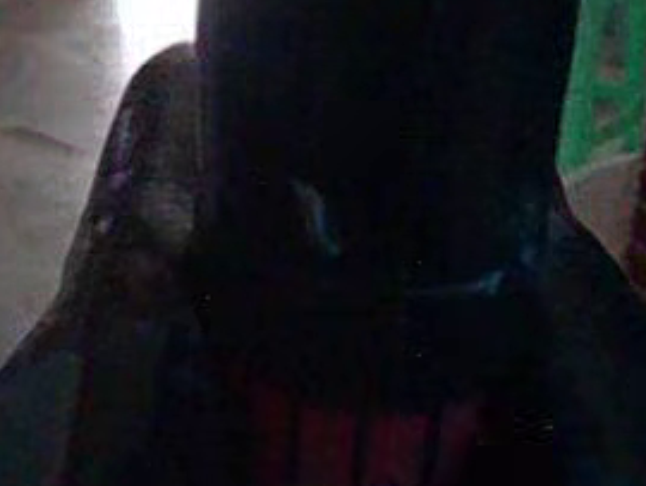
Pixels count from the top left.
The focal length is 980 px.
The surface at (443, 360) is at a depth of 0.065 m.
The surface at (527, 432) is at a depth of 0.064 m.
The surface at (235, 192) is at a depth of 0.063 m.
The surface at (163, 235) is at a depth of 0.070 m.
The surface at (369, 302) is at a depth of 0.063 m.
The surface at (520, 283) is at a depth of 0.066 m.
